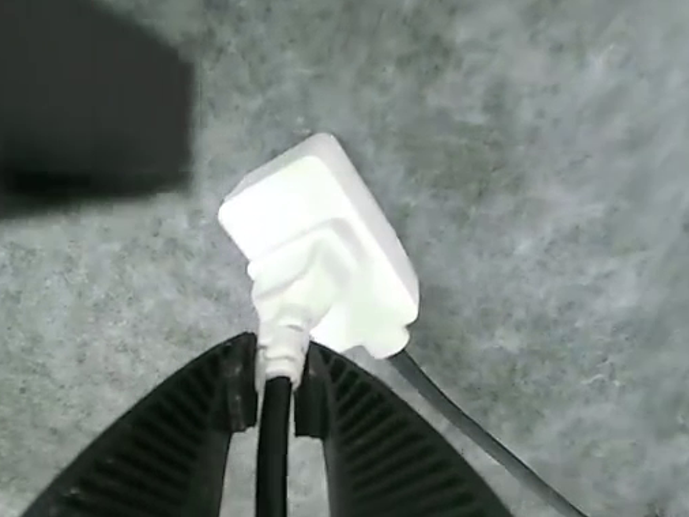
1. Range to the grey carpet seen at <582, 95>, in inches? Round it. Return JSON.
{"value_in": 5}
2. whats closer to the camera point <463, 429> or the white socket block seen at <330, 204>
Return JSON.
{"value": "white socket block seen at <330, 204>"}
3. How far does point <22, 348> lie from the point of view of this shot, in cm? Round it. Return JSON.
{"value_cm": 20}
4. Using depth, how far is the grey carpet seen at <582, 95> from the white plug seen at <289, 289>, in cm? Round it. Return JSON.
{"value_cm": 8}
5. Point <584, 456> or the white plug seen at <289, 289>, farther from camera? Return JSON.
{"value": "point <584, 456>"}
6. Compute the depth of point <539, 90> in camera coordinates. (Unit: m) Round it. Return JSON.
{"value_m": 0.14}
